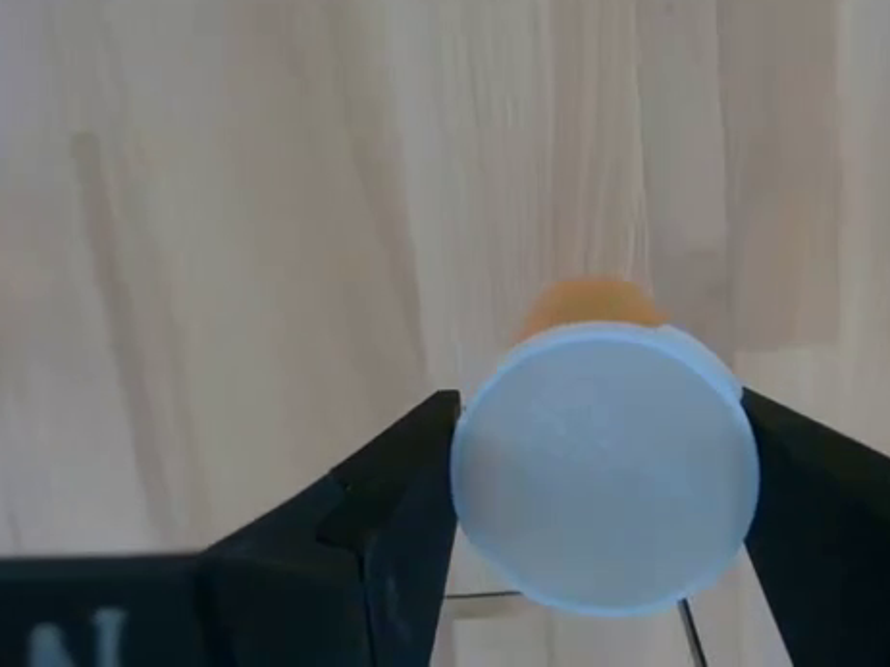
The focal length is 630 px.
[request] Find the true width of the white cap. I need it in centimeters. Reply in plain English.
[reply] My estimate is 4.3 cm.
